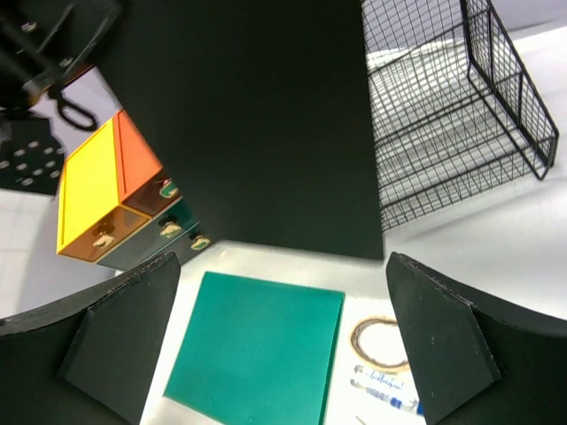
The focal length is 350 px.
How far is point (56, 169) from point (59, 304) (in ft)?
1.015

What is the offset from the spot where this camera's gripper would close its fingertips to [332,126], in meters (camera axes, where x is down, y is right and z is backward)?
(-0.083, 0.039, -0.109)

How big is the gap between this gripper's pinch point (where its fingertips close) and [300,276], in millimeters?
472

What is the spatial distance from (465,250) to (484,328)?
0.469 meters

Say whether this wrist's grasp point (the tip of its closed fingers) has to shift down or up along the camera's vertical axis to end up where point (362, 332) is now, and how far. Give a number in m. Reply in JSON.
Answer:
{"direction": "down", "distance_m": 0.161}

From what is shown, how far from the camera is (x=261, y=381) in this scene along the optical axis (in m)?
0.566

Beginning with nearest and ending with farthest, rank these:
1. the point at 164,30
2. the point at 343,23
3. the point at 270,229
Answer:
the point at 343,23
the point at 164,30
the point at 270,229

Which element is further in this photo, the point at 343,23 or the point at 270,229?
the point at 270,229

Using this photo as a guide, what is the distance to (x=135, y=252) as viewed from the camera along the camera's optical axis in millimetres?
679

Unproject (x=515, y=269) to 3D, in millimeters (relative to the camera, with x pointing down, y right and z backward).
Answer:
(76, 307, -451)

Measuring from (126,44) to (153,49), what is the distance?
2.1 centimetres

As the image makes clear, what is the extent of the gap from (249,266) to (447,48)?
53.8cm

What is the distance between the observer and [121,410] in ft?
0.322

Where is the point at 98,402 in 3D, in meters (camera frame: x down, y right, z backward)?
(0.048, -0.046, -0.087)

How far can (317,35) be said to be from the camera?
0.674 ft

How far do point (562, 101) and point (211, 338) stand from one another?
27.00 inches

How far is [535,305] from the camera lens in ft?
1.397

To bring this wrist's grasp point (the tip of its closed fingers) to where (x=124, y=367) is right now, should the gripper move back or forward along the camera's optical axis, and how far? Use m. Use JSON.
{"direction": "back", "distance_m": 0.049}

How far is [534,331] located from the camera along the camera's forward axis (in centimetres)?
6.4

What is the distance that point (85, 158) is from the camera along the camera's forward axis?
69.3cm

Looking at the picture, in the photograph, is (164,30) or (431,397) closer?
(431,397)

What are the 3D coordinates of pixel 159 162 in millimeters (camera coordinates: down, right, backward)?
(-48, -119, -341)

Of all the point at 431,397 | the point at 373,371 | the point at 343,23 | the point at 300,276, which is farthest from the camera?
the point at 300,276

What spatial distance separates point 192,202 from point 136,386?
0.930ft

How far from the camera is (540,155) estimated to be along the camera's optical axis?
455 mm

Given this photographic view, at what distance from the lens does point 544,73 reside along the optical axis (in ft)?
1.730

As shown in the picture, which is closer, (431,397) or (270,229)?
(431,397)
